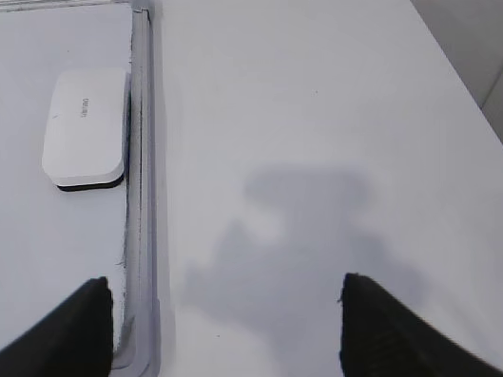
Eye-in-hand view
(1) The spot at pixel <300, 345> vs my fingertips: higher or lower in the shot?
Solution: lower
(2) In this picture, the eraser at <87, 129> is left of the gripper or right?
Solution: left
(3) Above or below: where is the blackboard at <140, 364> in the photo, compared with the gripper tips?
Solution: below
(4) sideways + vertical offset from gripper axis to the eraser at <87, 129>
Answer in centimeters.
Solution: 10.6 to the left and 2.4 down
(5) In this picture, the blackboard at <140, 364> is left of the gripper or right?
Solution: left
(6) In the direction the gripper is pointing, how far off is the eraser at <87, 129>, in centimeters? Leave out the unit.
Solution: 27.2
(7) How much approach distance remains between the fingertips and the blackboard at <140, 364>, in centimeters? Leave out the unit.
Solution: 12.5
